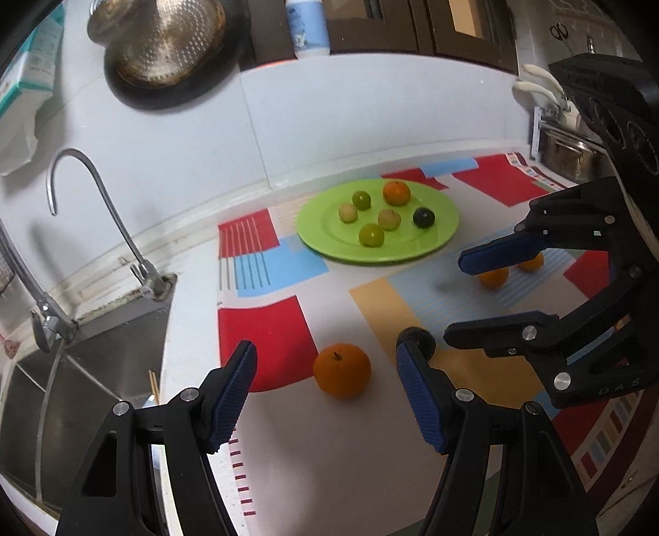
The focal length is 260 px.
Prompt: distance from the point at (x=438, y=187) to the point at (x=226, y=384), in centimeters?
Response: 44.1 centimeters

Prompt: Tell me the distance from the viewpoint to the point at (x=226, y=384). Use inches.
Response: 3.1 inches

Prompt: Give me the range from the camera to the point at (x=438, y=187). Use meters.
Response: 0.408 meters

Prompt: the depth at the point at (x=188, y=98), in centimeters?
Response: 26.5 centimeters

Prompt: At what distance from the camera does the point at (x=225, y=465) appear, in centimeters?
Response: 12.6 centimeters

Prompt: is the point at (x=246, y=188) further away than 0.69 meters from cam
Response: no

